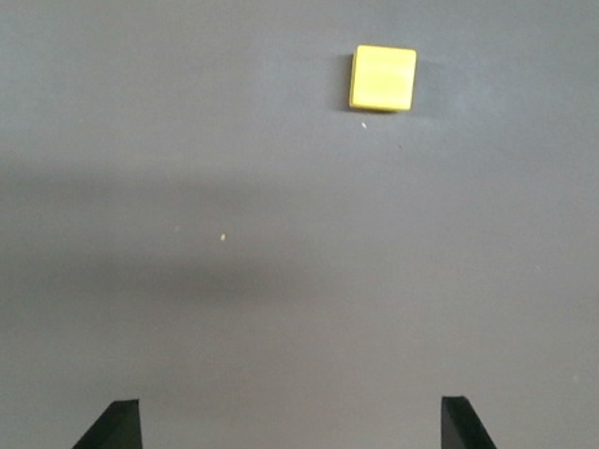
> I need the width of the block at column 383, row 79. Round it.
About 2 inches.
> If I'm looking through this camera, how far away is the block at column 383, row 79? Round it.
About 17 inches.
